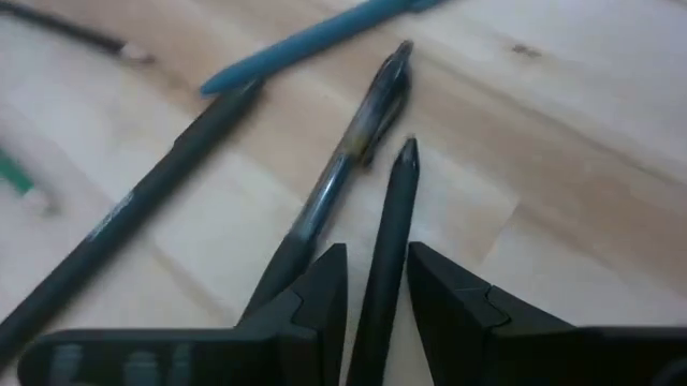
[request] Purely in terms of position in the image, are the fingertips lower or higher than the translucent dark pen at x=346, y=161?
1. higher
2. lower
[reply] 2. lower
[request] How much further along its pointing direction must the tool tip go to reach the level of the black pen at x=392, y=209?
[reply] 0.9 cm
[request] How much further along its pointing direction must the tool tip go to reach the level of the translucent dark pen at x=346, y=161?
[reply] 2.2 cm
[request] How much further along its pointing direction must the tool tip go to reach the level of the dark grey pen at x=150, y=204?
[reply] 1.8 cm
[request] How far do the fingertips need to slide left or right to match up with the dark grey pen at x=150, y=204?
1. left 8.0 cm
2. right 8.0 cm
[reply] 1. left 8.0 cm
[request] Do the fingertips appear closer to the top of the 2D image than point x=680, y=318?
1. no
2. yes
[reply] 2. yes
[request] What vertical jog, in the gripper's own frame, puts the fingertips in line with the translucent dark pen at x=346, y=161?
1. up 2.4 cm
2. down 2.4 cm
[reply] 1. up 2.4 cm
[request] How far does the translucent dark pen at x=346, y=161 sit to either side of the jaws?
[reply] left 1.0 cm
